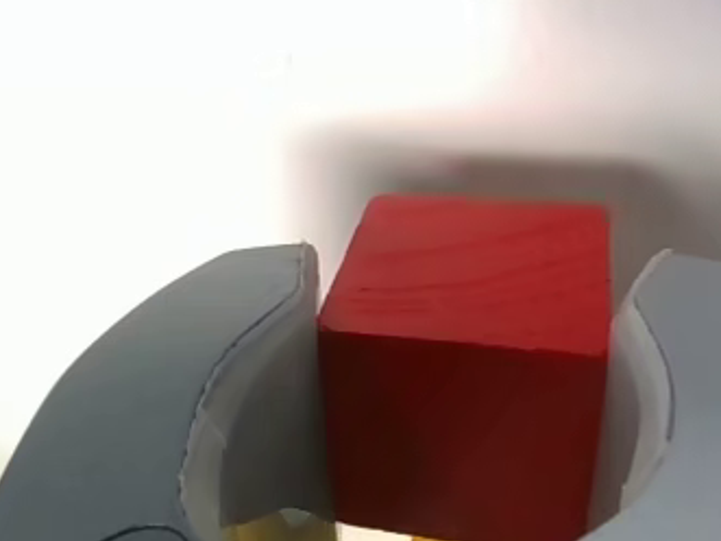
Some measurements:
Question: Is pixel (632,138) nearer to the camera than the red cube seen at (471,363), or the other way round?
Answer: red cube seen at (471,363)

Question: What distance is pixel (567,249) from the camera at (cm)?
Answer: 13.1

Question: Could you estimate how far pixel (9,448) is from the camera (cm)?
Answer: 25.9

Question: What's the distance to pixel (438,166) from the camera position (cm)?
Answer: 18.2

